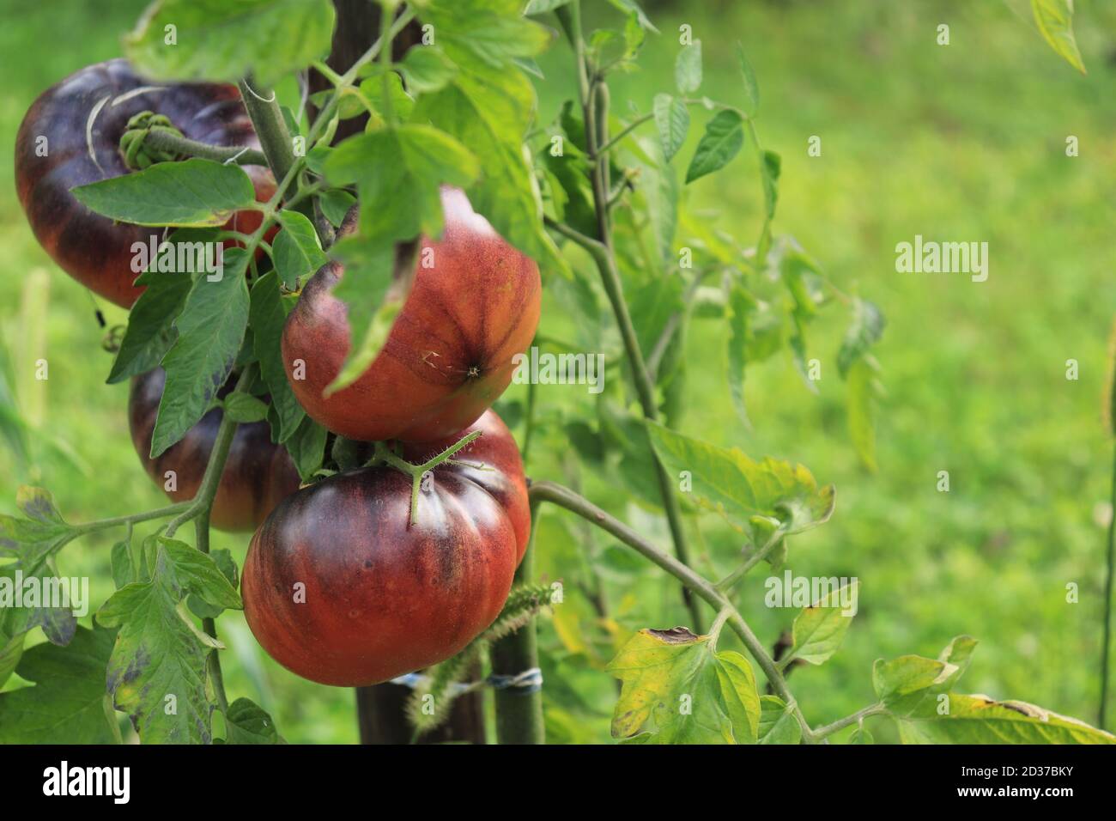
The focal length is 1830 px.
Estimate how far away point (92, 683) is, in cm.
65.8
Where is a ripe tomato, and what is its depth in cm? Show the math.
Pixel: (389, 565)
Opposite edges: (257, 639), (524, 487)
Size in the image = √((524 − 257)² + (639 − 487)²) = 307 px
Physical size ≈ 9.7 cm
Depth = focal length × physical size / size in the image = 1830 × 9.7 / 307 = 57.8 cm
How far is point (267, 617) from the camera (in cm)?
58.5
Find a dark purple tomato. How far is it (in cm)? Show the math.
Pixel: (99, 158)
Opposite edges: (32, 229), (223, 84)
Size in the image = √((223 − 32)² + (229 − 84)²) = 240 px
Physical size ≈ 8.6 cm
Depth = focal length × physical size / size in the image = 1830 × 8.6 / 240 = 65.6 cm
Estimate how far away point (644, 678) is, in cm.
61.3
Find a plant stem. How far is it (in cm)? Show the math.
Pixel: (684, 578)
Opposite edges: (535, 482), (814, 736)
Size in the image = √((814 − 535)² + (736 − 482)²) = 377 px
Physical size ≈ 13.2 cm
Depth = focal length × physical size / size in the image = 1830 × 13.2 / 377 = 64.1 cm
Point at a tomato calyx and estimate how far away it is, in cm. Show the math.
Pixel: (419, 469)
Opposite edges: (369, 466), (479, 437)
Size in the image = √((479 − 369)² + (466 − 437)²) = 114 px
Physical size ≈ 3.6 cm
Depth = focal length × physical size / size in the image = 1830 × 3.6 / 114 = 57.8 cm
